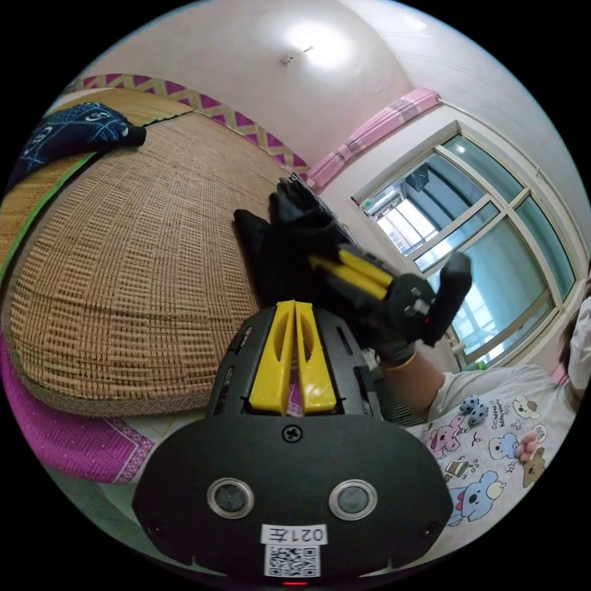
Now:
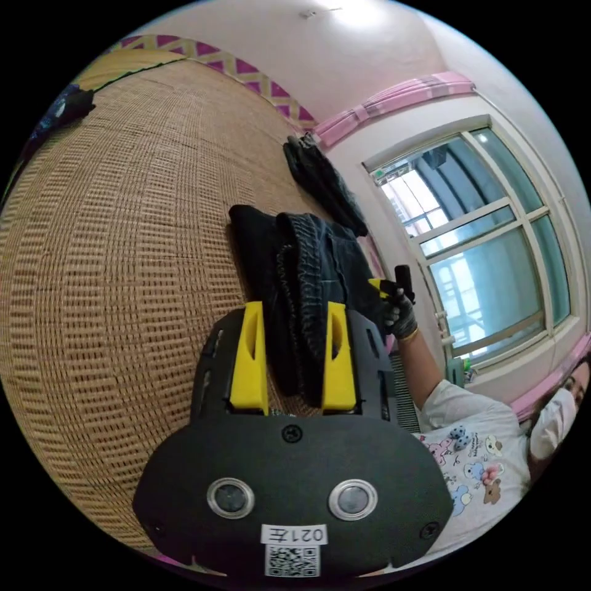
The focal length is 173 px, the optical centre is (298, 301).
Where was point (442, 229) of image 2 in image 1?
[433, 241]
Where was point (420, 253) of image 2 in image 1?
[415, 268]
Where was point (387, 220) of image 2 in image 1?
[379, 243]
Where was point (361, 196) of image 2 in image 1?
[353, 227]
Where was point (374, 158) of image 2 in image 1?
[362, 191]
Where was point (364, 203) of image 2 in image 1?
[357, 233]
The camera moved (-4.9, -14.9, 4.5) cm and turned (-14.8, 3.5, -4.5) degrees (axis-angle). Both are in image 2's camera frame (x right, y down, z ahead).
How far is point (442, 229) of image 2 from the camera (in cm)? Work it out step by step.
In image 1: (433, 241)
Lens distortion: too large to triangulate
Depth by eye ≈ 137.8 cm
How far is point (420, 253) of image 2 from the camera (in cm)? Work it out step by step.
In image 1: (415, 268)
Lens distortion: too large to triangulate
Depth by eye ≈ 151.0 cm
